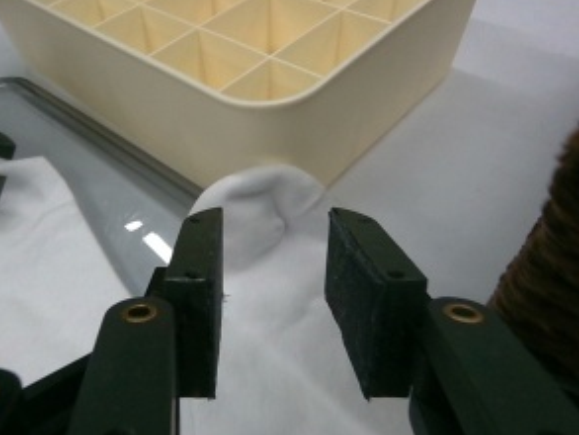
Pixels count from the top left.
Query: How far away does the spot at x=76, y=206 sit from the point where this was shot (cm)? Format: JSON
Result: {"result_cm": 21.7}
Query: Verify: the spot at x=139, y=258 has smaller depth from the camera than the spot at x=182, y=60. Format: JSON
Result: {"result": true}
Query: How far does the spot at x=330, y=192 lie from the point of view of this shot (cm)? Format: JSON
Result: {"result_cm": 22.7}
Query: Report the depth value at the spot at x=85, y=327. Answer in cm. Format: JSON
Result: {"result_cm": 17.7}
Query: is the spot at x=54, y=277 further away than 8.5 centimeters from cam
Format: JSON
Result: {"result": true}
